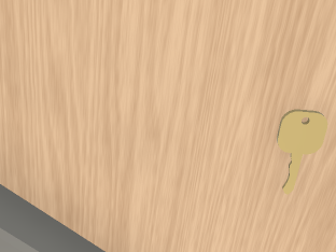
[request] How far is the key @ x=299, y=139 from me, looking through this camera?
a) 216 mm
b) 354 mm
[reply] a
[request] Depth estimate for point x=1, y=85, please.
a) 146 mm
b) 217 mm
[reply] b
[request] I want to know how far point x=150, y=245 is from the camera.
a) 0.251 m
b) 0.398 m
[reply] a
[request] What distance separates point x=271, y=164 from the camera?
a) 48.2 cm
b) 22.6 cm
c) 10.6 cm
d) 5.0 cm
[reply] b
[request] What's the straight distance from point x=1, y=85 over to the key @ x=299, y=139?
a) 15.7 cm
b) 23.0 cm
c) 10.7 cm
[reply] a
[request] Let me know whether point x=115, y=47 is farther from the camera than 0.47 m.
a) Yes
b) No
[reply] b
